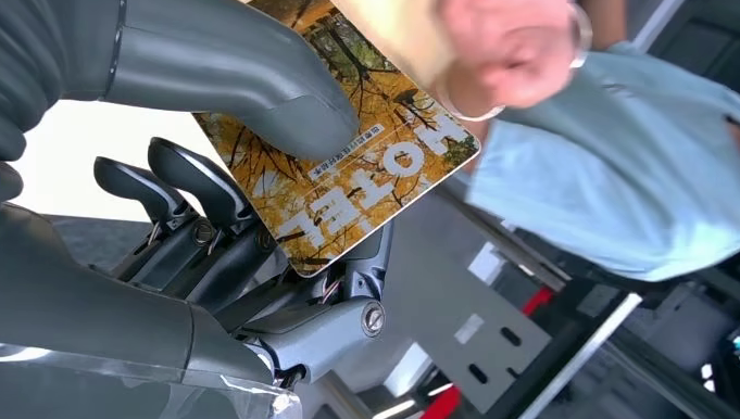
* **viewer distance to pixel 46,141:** 29.2 cm
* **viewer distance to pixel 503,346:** 91.7 cm
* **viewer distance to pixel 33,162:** 29.5 cm
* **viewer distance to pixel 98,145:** 32.2 cm
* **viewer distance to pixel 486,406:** 88.0 cm
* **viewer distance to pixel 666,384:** 275.4 cm
